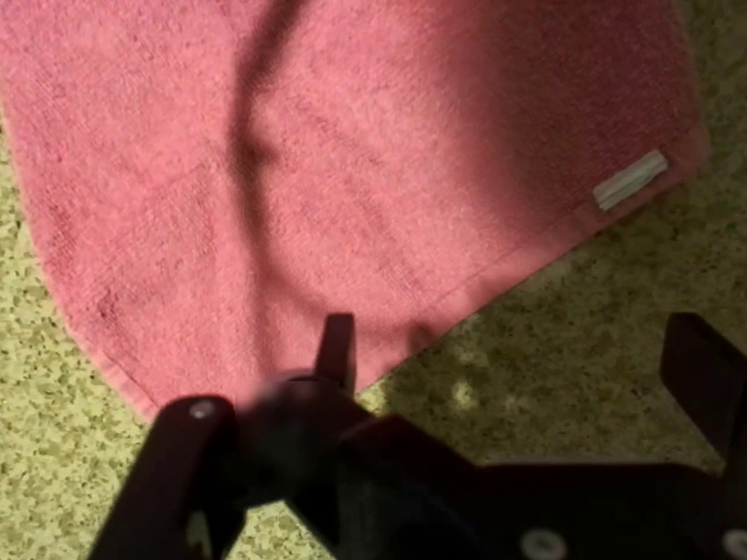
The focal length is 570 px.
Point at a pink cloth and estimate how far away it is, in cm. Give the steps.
Position in the image: (297, 160)
Opposite edges: (25, 208), (634, 208)
Size in pixels = 634 - 25 = 609 px
Real size ≈ 25.5 cm
Distance from the camera = focal length · real size / size in pixels = 570 · 25.5 / 609 = 23.9 cm
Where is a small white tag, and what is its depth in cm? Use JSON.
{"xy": [626, 183], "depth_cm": 21.4}
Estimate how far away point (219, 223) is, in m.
0.245
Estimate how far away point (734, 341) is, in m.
0.240
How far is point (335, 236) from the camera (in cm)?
24.0
